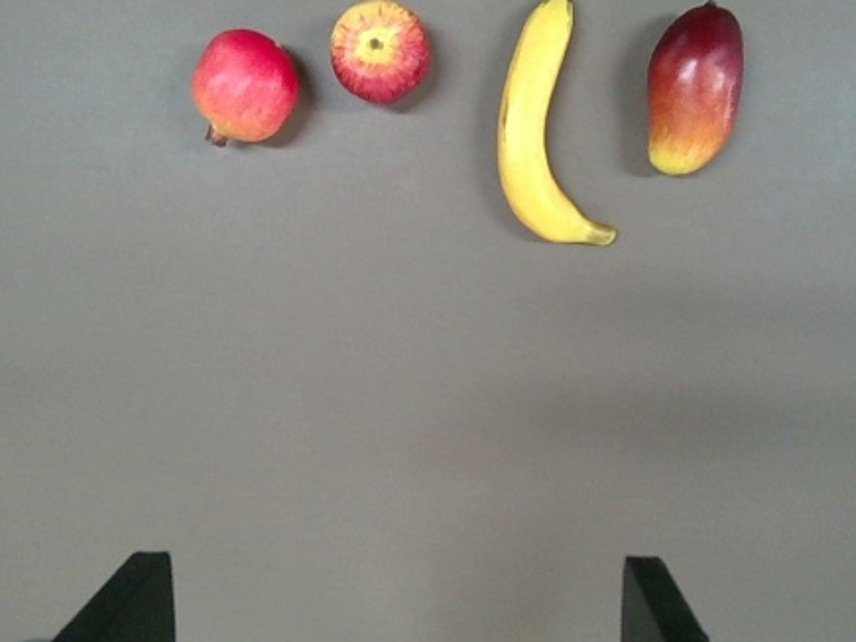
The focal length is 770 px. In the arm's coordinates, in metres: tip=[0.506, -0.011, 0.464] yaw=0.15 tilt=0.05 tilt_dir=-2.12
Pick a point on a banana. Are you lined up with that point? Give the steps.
Banana: pixel (542, 205)
Spot straight below the gripper: (452, 310)
Error right in the picture: about 0.070 m
Error up in the picture: about 0.083 m
Picture right, in the arm's axes = (cos(yaw), sin(yaw)) = (cos(0.15), sin(0.15)) = (0.989, 0.149)
Picture up, in the arm's axes = (-sin(yaw), cos(yaw)) = (-0.149, 0.989)
Move = error right * picture right + error up * picture up = 0.070 * (0.989, 0.149) + 0.083 * (-0.149, 0.989) = (0.057, 0.093) m
Target = tip + move = (0.506, -0.011) + (0.057, 0.093) = (0.563, 0.082) m
Distance to move = sqrt(0.057^2 + 0.093^2) = 0.109 m
Lined up (within 0.02 m)? 0.109 >= 0.02, so no
